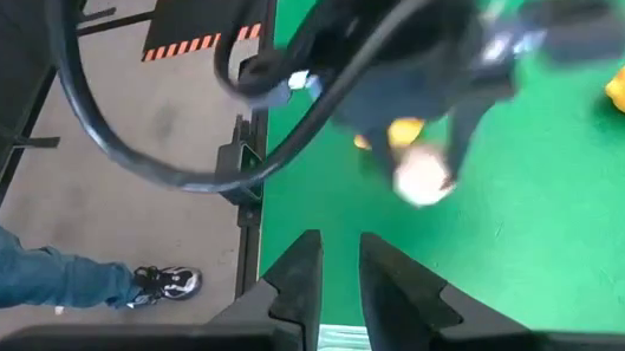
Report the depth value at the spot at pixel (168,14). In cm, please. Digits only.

199.0

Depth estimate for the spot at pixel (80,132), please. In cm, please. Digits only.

176.2

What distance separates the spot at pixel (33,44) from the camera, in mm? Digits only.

1928

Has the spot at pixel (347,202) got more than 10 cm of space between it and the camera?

Yes

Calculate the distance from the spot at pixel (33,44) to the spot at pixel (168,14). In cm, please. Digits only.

69.3

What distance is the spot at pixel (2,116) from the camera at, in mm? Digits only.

1755

